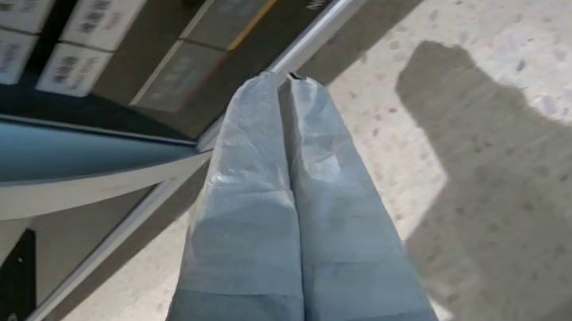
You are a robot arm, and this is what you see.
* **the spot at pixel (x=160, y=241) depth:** 32 centimetres
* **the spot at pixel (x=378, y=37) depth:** 22 centimetres
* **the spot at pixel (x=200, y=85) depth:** 19 centimetres
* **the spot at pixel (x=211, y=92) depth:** 20 centimetres
